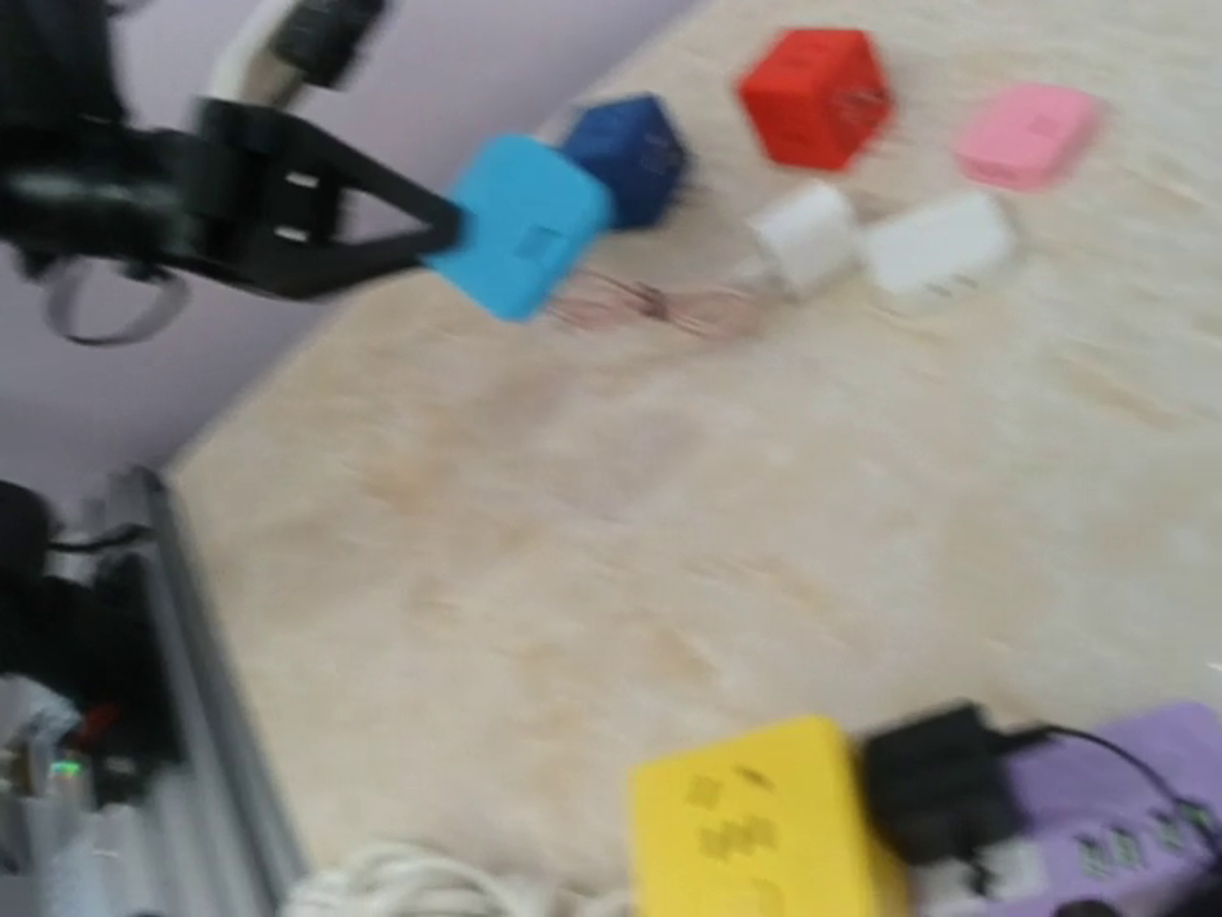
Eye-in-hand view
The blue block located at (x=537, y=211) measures 5.7 centimetres across.
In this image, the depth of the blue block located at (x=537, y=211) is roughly 36.8 centimetres.
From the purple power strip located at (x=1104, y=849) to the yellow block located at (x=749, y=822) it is 10.3 centimetres.
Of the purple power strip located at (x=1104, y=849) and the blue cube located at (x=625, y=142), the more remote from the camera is the blue cube.
